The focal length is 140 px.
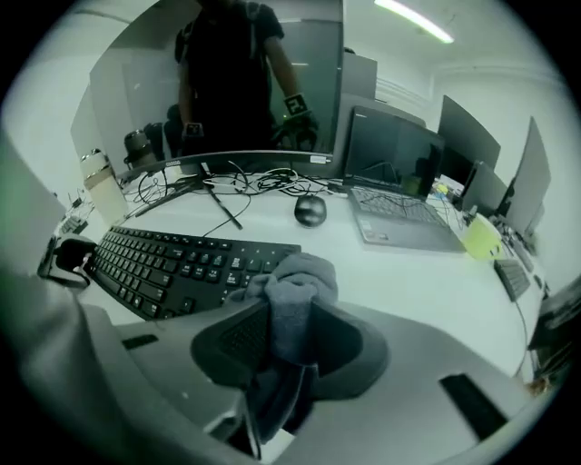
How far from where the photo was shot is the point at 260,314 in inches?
2.90

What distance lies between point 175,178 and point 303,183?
0.483 metres

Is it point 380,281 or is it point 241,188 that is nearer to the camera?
point 380,281

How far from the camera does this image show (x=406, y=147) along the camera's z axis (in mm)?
276

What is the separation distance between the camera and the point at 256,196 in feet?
1.042

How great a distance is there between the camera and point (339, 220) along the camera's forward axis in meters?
0.263

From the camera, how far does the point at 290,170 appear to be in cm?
38.0

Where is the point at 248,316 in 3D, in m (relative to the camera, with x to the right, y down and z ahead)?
(-0.022, 0.044, 0.062)

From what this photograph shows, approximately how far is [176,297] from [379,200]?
432 mm

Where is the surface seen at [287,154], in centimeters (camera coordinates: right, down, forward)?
(-0.5, -11.9, 19.9)

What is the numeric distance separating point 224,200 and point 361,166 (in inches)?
14.68

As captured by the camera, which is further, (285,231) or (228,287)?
(285,231)

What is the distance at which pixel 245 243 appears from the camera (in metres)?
0.172

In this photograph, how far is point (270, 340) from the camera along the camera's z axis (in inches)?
3.40

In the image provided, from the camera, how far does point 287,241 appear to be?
8.61 inches

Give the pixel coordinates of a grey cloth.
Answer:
(295, 291)

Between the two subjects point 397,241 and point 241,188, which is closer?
point 397,241

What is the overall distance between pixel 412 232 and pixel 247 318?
328 mm
